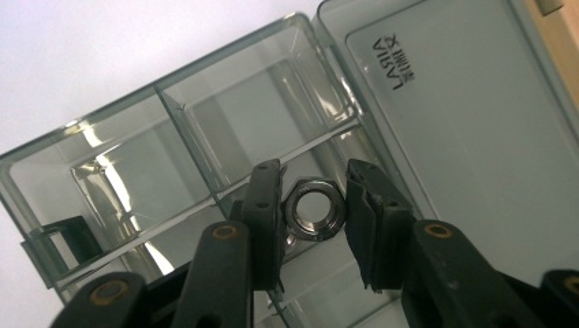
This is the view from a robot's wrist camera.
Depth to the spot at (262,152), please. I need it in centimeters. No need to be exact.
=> 15 centimeters
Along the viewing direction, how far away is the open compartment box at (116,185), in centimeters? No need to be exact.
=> 15 centimeters
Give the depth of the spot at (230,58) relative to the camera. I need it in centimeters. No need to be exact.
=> 15 centimeters
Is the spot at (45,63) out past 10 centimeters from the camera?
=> Yes
